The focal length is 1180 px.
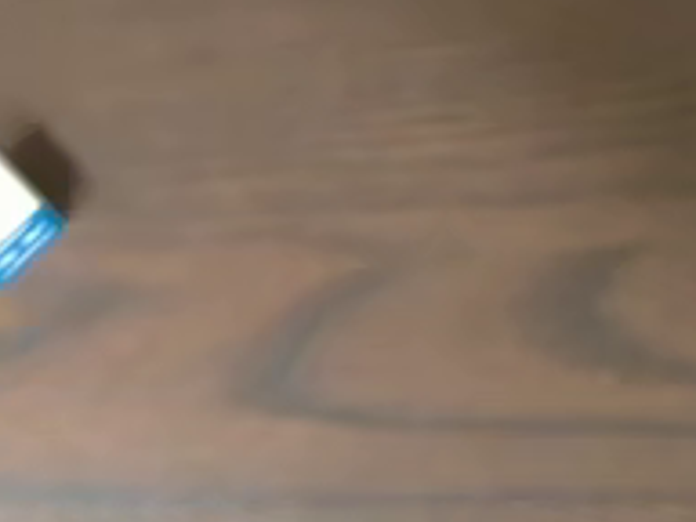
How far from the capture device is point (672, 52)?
381mm

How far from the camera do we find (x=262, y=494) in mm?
357

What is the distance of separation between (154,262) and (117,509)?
3.02 inches

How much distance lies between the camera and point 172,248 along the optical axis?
1.218 feet

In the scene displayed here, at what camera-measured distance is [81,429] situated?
36.1cm

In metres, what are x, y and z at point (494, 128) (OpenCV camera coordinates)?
(0.046, -0.042, 0.377)

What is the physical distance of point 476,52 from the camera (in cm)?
38.2

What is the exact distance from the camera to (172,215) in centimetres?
37.3

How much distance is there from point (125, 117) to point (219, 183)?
0.127 feet

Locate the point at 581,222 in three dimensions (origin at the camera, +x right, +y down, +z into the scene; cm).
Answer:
(7.1, -1.2, 37.1)

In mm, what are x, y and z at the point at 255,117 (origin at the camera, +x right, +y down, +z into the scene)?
(-31, -47, 379)

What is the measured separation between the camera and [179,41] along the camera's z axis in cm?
38.5

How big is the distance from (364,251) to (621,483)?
10.3 centimetres

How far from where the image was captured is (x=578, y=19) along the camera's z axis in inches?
15.11

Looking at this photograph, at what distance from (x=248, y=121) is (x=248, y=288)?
5.5 cm

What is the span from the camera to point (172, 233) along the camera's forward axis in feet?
1.222

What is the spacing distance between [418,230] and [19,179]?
0.407 feet
